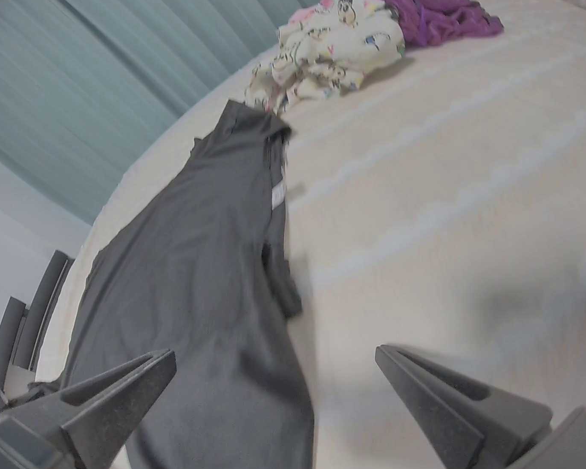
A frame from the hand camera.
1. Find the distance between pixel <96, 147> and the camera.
134.8 centimetres
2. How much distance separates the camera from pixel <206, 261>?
19.7 centimetres
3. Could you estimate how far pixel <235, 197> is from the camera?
23.1 centimetres
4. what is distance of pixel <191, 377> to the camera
13.0 centimetres
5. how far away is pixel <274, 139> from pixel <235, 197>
8.1 centimetres
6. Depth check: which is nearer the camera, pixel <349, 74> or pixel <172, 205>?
pixel <349, 74>
